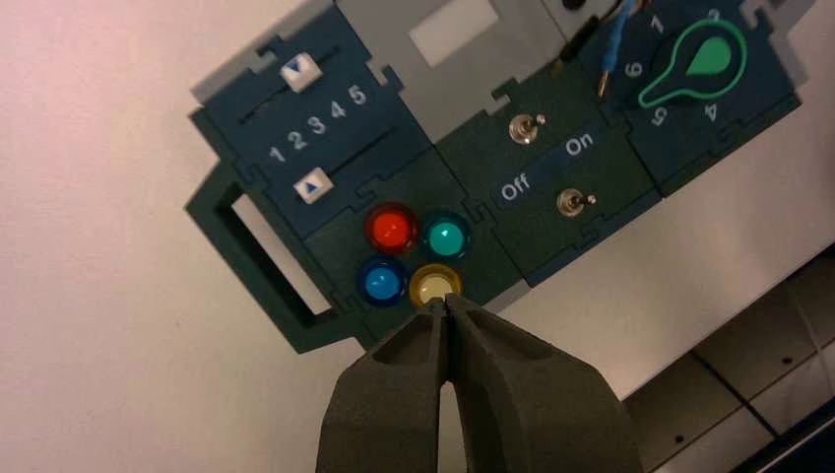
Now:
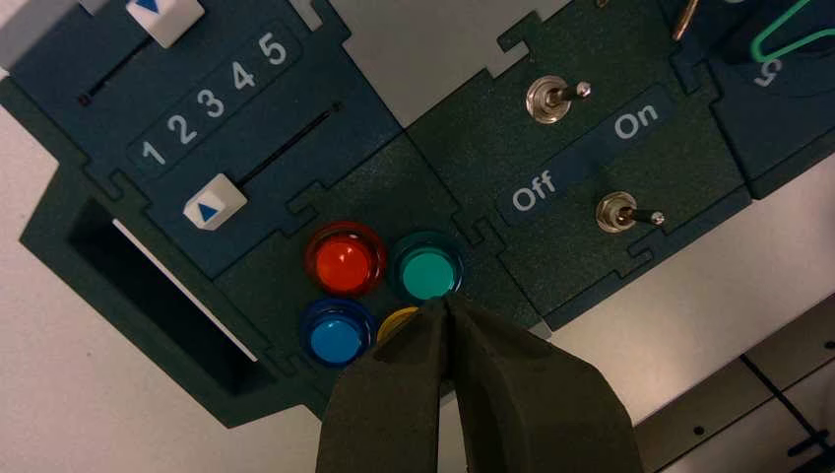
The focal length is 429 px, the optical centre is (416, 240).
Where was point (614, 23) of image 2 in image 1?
[562, 85]
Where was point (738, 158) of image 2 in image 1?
[647, 169]
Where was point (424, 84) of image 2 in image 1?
[447, 118]
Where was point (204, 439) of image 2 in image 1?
[255, 404]
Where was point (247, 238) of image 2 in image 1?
[329, 212]
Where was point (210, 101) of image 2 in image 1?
[316, 123]
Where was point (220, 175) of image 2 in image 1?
[317, 168]
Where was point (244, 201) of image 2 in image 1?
[331, 185]
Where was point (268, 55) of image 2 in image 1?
[354, 98]
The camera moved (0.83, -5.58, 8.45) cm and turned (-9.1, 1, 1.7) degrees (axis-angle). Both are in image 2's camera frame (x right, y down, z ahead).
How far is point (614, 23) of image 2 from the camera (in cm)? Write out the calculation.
In image 1: (562, 85)
Lens distortion: small
Without the rotation = (562, 85) rotated by (9.1, -1, -1.7) degrees = (558, -1)
Parallax in x = 558 - 614 = -56 px
Pixels from centre = 558 - 416 = 142 px
Depth = (focal length × move right - pixels from centre × move ahead) / parallax = (429 × 0.83 - 142 × 8.45) / (-56) = (356.07 - 1199.9) / (-56) = -843.83 / (-56) = 15.1 cm
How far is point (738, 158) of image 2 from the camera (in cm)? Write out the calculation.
In image 1: (647, 169)
Lens distortion: small
Without the rotation = (647, 169) rotated by (9.1, -1, -1.7) degrees = (643, 90)
Parallax in x = 643 - 738 = -95 px
Pixels from centre = 643 - 416 = 227 px
Depth = (focal length × move right - pixels from centre × move ahead) / parallax = (429 × 0.83 - 227 × 8.45) / (-95) = (356.07 - 1918.15) / (-95) = -1562.08 / (-95) = 16.4 cm
